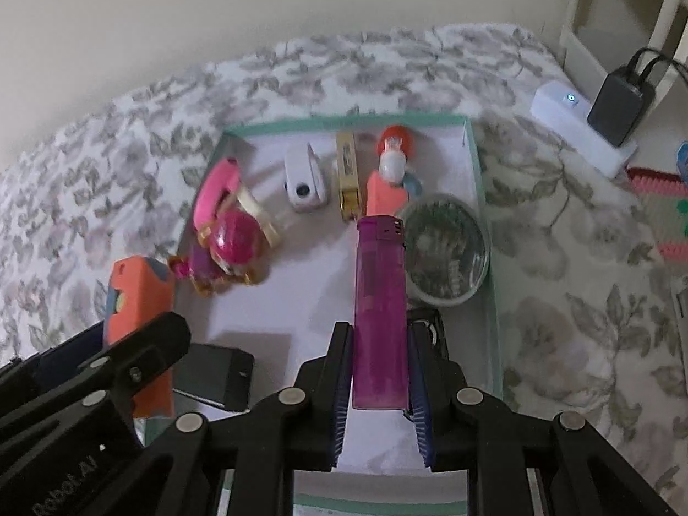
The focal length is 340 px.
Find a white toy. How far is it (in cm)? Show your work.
Position in the image: (304, 182)
Edge pixels: (285, 182), (320, 171)
Size in the image = √((320 − 285)² + (182 − 171)²) = 37 px
Physical size ≈ 2.7 cm
Distance from the camera = focal length × physical size / size in the image = 340 × 2.7 / 37 = 24.8 cm
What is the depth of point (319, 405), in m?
0.079
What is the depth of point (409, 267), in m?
0.192
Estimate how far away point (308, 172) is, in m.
0.236
